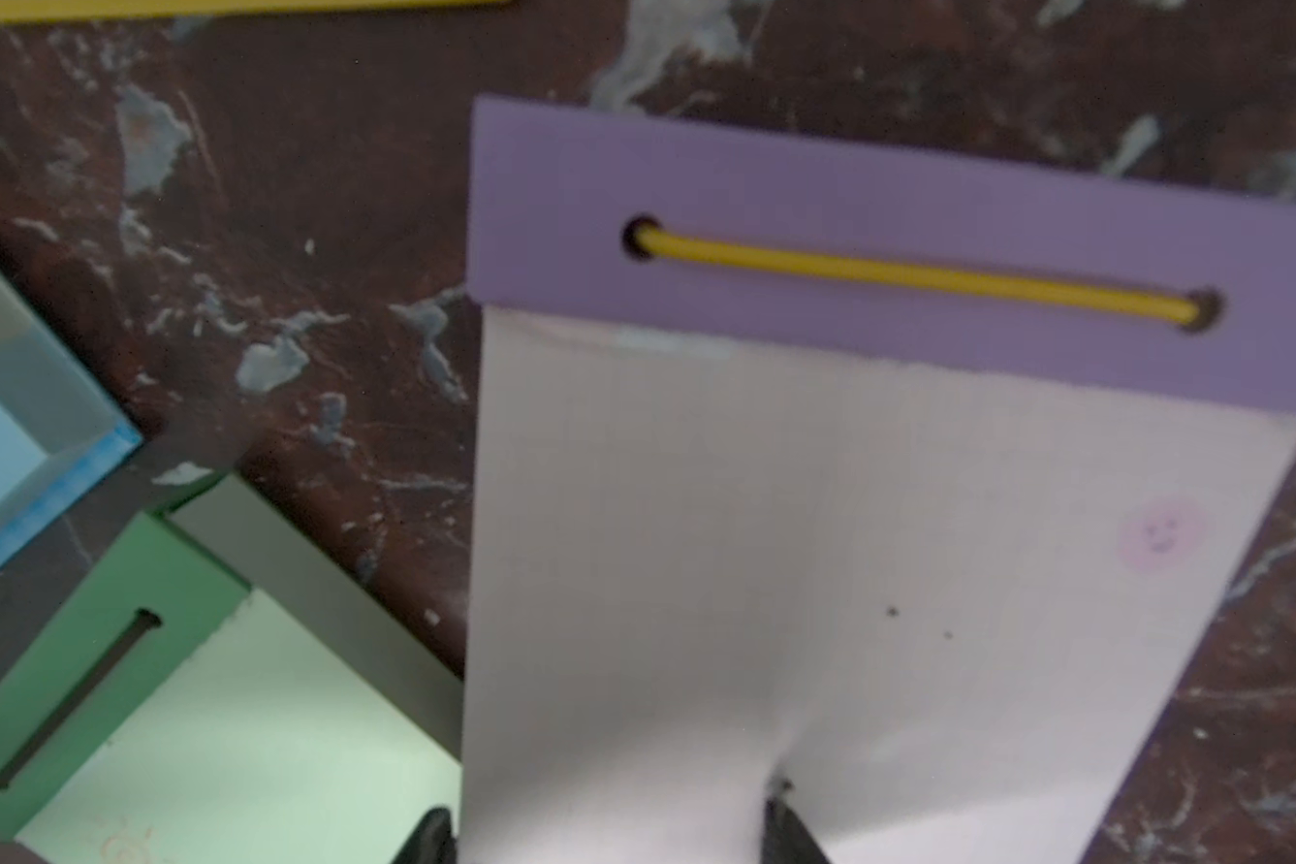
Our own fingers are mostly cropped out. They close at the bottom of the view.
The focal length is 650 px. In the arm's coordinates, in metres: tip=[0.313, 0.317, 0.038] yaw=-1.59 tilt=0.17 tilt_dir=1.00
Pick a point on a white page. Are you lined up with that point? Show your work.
White page: at (817, 566)
Where the gripper would land: (612, 819)
Offset right in the image ≈ 0.025 m
Offset up in the image ≈ 0.039 m
Image right, in the arm's axes = (cos(yaw), sin(yaw)) = (cos(-1.59), sin(-1.59)) = (-0.019, -1.000)
Image up, in the arm's axes = (-sin(yaw), cos(yaw)) = (1.000, -0.019)
Move = offset right * image right + offset up * image up = 0.025 * (-0.019, -1.000) + 0.039 * (1.000, -0.019) = (0.039, -0.026) m
New position = tip + move = (0.313, 0.317) + (0.039, -0.026) = (0.352, 0.291) m
Length of the move = sqrt(0.039^2 + (-0.026)^2) = 0.047 m
Lined up (within 0.02 m)? 0.047 >= 0.02, so no
